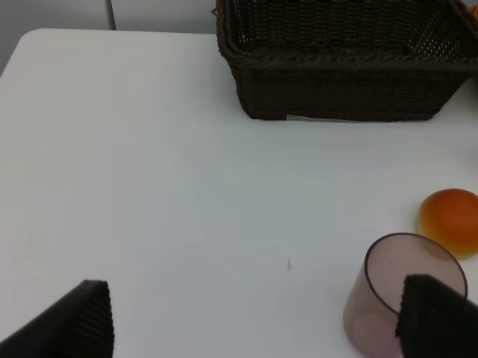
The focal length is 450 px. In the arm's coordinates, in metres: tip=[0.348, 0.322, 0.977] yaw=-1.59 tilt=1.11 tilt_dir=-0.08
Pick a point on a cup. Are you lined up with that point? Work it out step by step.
Cup: pixel (381, 299)
Going straight down, the gripper lands: below the picture
Error right in the picture ≈ 0.106 m
Error up in the picture ≈ 0.074 m
Picture right, in the arm's axes = (cos(yaw), sin(yaw)) = (cos(-1.59), sin(-1.59)) = (-0.019, -1.000)
Picture up, in the arm's axes = (-sin(yaw), cos(yaw)) = (1.000, -0.019)
Move = error right × picture right + error up × picture up = 0.106 × (-0.019, -1.000) + 0.074 × (1.000, -0.019) = (0.072, -0.107) m
Target = tip + move = (0.348, 0.322) + (0.072, -0.107) = (0.420, 0.215) m
Distance to move = √(0.072² + (-0.107)²) = 0.129 m
Lined up (within 0.02 m)? 0.129 ≥ 0.02, so no
